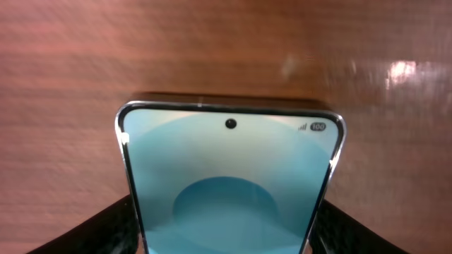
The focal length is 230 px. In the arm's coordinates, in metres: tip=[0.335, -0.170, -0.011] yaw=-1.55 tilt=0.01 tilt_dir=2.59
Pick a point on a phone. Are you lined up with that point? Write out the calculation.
Phone: at (231, 158)
Going straight down, the gripper lands at: (224, 208)
Gap right in the picture ≈ 0.003 m
Gap up in the picture ≈ 0.032 m
Picture right, in the arm's axes = (cos(yaw), sin(yaw)) = (cos(-1.55), sin(-1.55)) = (0.021, -1.000)
Picture up, in the arm's axes = (-sin(yaw), cos(yaw)) = (1.000, 0.021)
Move = gap right × picture right + gap up × picture up = 0.003 × (0.021, -1.000) + 0.032 × (1.000, 0.021) = (0.032, -0.002) m
Target = tip + move = (0.335, -0.170) + (0.032, -0.002) = (0.367, -0.172) m
Distance to move = √(0.032² + (-0.002)²) = 0.032 m
Lined up (within 0.02 m)? 0.032 ≥ 0.02, so no
